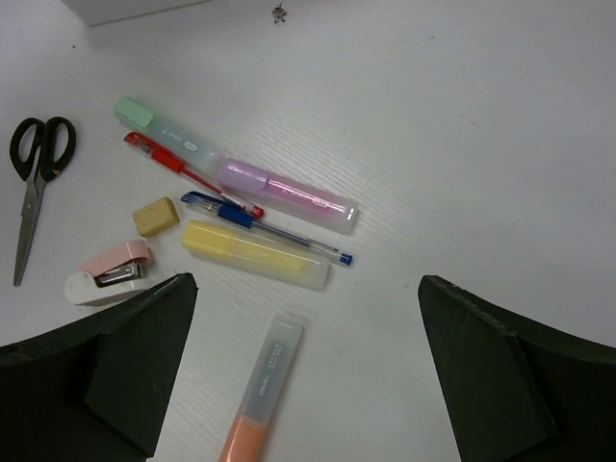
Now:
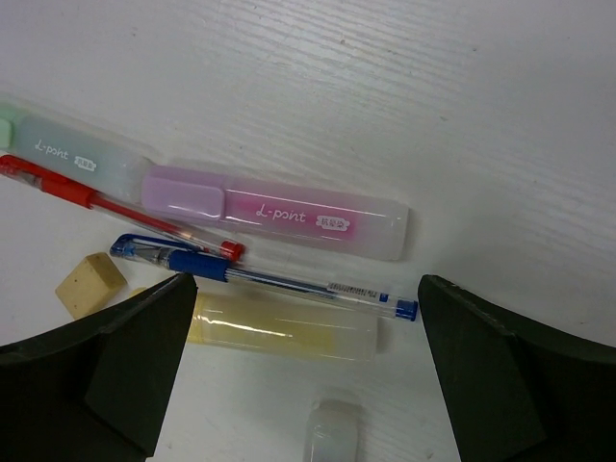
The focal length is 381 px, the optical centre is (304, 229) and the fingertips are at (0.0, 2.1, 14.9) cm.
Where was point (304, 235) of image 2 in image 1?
[304, 207]
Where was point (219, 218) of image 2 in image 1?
[260, 190]
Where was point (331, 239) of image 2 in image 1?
[317, 212]
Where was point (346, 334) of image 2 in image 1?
[311, 264]
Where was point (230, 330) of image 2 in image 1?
[246, 250]
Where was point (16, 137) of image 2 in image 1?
[153, 123]
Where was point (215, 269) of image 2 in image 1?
[245, 220]
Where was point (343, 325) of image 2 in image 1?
[311, 259]
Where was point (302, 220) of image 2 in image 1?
[305, 199]
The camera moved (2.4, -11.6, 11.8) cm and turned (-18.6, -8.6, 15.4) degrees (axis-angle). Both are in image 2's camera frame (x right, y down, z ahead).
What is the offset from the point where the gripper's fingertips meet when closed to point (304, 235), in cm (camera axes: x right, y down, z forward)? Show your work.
Match in image 1: (304, 207)
Lens distortion: small
With the camera's turn undone = (304, 207) rotated by (18.6, 8.6, -15.4) degrees = (340, 69)
Disparity in y = 69 − 235 = -166 px
Pixels from centre = 69 − 229 = -160 px
Depth = (focal length × move down − pixels from centre × move ahead) / disparity = (381 × (-11.6) − (-160) × 11.8) / (-166) = (-4419.6 − (-1888)) / (-166) = -2531.6 / (-166) = 15.3 cm
Right of the camera = (x − centre x) × depth / focal length = (304 − 304) × 15.3 / 381 = 0.0 cm
Down from the camera = (y − centre y) × depth / focal length = (235 − 229) × 15.3 / 381 = 0.2 cm
From the fingertips = (right, down, depth) − fingertips = (0.0, 0.2, 15.3) − (0.0, 2.1, 14.9) = (0.0, -1.9, 0.4) cm
Is that point where the fingertips would close? no
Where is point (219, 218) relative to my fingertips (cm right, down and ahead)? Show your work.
Match in image 1: (260, 190)
Lens distortion: small
With the camera's turn undone = (260, 190) rotated by (18.6, 8.6, -15.4) degrees = (289, 65)
Disparity in y = 65 − 218 = -153 px
Pixels from centre = 65 − 229 = -164 px
Depth = (focal length × move down − pixels from centre × move ahead) / disparity = (381 × (-11.6) − (-164) × 11.8) / (-153) = (-4419.6 − (-1935.2)) / (-153) = -2484.4 / (-153) = 16.2 cm
Right of the camera = (x − centre x) × depth / focal length = (219 − 304) × 16.2 / 381 = -3.6 cm
Down from the camera = (y − centre y) × depth / focal length = (218 − 229) × 16.2 / 381 = -0.5 cm
From the fingertips = (right, down, depth) − fingertips = (-3.6, -0.5, 16.2) − (0.0, 2.1, 14.9) = (-3.6, -2.6, 1.3) cm
Is that point where the fingertips would close? no
